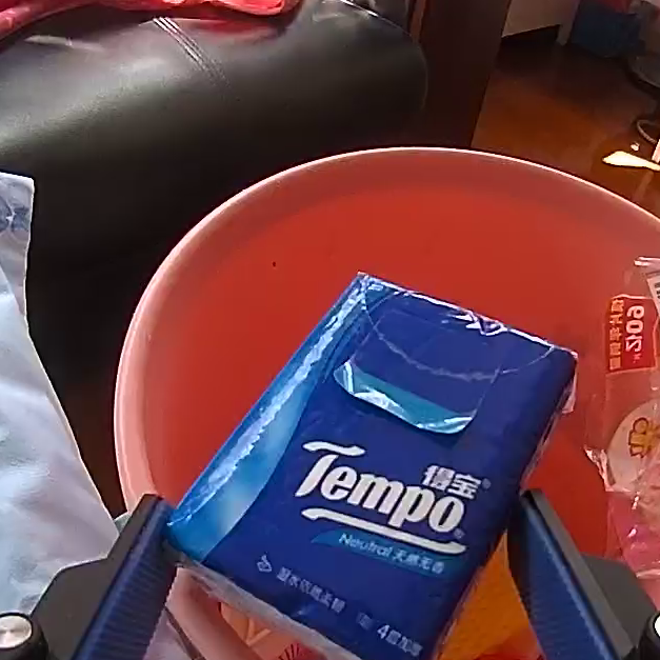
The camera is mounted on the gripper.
- Compare the depth of the pink plastic basin and the blue Tempo tissue pack; which is closer to the camera?
1) the pink plastic basin
2) the blue Tempo tissue pack
- 2
- Set the gripper width for the blue Tempo tissue pack: how wide is it?
1) 2 centimeters
2) 5 centimeters
3) 1 centimeter
4) 3 centimeters
- 2
- what is distance between the pink plastic basin at pixel (247, 247) and the blue Tempo tissue pack at pixel (384, 447)
1) 12 centimeters
2) 19 centimeters
3) 8 centimeters
4) 5 centimeters
- 1
